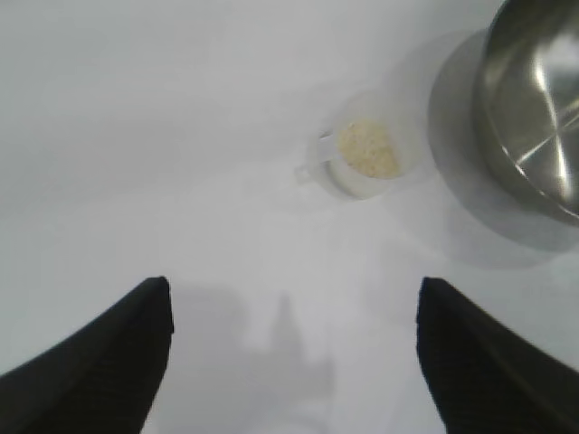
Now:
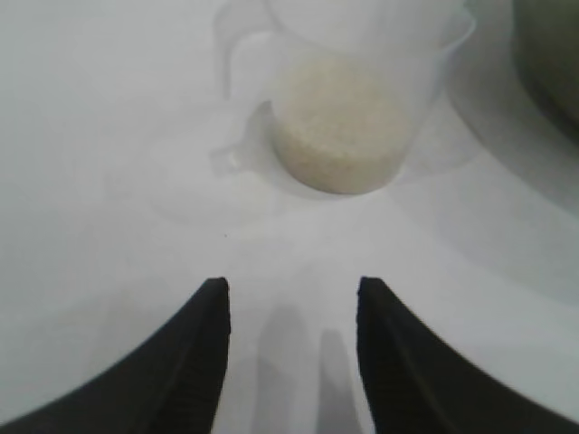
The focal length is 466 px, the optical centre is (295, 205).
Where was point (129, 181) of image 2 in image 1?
[254, 186]
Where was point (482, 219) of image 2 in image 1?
[426, 216]
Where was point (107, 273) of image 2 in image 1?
[250, 236]
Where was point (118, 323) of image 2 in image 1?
[258, 259]
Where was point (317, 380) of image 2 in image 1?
[339, 288]
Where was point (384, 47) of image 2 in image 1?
[397, 88]
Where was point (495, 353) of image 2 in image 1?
[414, 282]
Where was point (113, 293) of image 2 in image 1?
[254, 246]
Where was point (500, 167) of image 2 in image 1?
[445, 184]
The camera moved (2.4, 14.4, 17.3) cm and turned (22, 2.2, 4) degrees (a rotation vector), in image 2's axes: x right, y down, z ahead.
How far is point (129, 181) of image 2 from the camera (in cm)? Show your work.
Same point in image 1: (254, 186)
Lens distortion: small
Corrected for the turn = (254, 186) rotated by (-22, -2.2, -4) degrees = (238, 376)
Parallax in y = 376 − 181 = 195 px
Pixels from centre = 376 − 205 = 171 px
Depth = (focal length × move down − pixels from centre × move ahead) / parallax = (466 × 14.4 − 171 × 17.3) / 195 = (6710.4 − 2958.3) / 195 = 3752.1 / 195 = 19.2 cm
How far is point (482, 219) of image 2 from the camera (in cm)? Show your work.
Same point in image 1: (426, 216)
Lens distortion: small
Corrected for the turn = (426, 216) rotated by (-22, -2.2, -4) degrees = (424, 395)
Parallax in y = 395 − 219 = 176 px
Pixels from centre = 395 − 205 = 190 px
Depth = (focal length × move down − pixels from centre × move ahead) / parallax = (466 × 14.4 − 190 × 17.3) / 176 = (6710.4 − 3287) / 176 = 3423.4 / 176 = 19.5 cm
